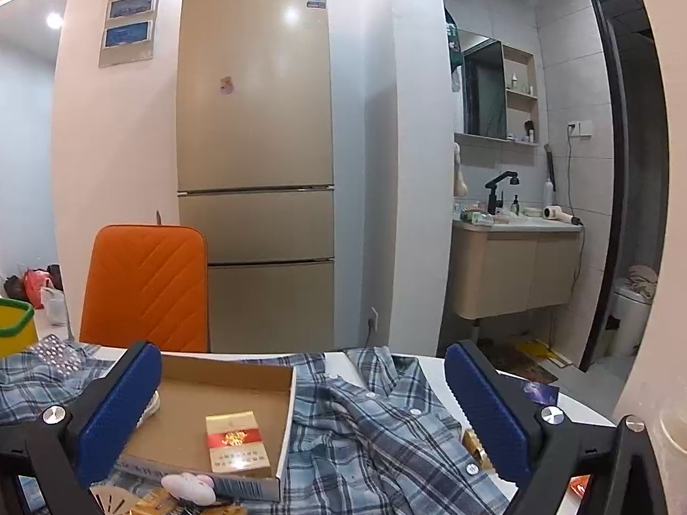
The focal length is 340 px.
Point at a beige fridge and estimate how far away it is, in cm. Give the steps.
Location: (254, 113)
Opposite edges: (177, 164), (331, 160)
Size in the image = √((331 - 177)² + (164 - 160)²) = 154 px
True size ≈ 51.0 cm
Distance = focal length · true size / size in the image = 340 · 51.0 / 154 = 112.6 cm
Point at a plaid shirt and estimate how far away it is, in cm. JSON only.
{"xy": [380, 485], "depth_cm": 25.8}
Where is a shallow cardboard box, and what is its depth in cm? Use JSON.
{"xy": [167, 442], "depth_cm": 31.0}
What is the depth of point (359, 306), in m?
1.773
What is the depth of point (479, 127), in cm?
155.7
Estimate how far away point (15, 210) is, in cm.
230.6
